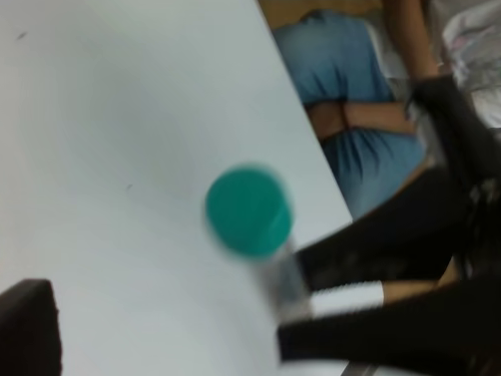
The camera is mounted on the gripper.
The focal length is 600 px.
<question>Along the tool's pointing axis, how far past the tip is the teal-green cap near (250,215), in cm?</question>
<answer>1.9</answer>
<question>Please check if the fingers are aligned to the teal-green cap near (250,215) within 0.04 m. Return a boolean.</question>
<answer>true</answer>
